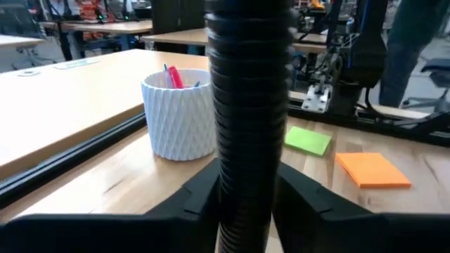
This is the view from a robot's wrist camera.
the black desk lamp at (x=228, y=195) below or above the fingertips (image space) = below
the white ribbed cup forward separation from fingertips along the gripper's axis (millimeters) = 200
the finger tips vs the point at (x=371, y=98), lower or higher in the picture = lower
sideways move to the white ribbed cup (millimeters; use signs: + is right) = -74
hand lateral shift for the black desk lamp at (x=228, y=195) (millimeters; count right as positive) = -9
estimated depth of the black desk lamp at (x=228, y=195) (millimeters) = 76
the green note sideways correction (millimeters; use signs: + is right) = +132
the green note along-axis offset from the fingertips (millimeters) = 285
